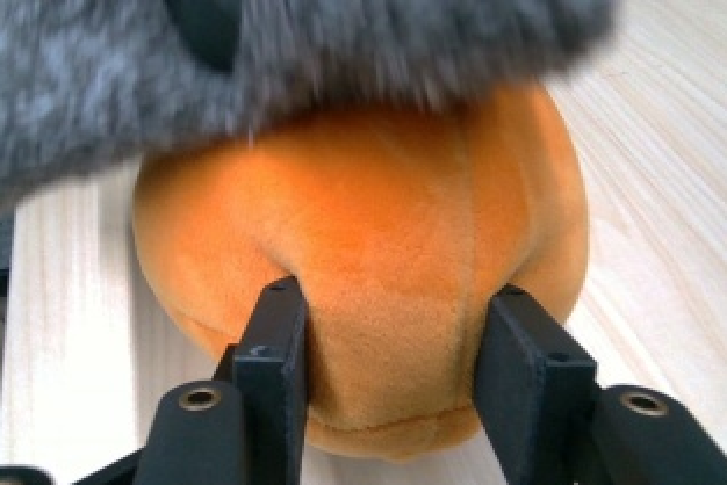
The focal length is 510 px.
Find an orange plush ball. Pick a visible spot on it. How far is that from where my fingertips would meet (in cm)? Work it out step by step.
Where the fingertips would meet: pixel (381, 307), depth ≈ 11.2 cm
Orange plush ball: pixel (372, 268), depth ≈ 8.2 cm
Forward = object depth - fingertip depth = 8.2 - 11.2 = -3.0 cm
Right of the fingertips ≈ -0.4 cm
Down from the fingertips ≈ -0.8 cm
Total distance = √(forward² + right² + down²) = √((-3.0)² + (-0.4)² + (-0.8)²) = 3.1 cm
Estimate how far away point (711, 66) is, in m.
0.305
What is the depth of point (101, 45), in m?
0.096
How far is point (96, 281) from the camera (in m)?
0.202
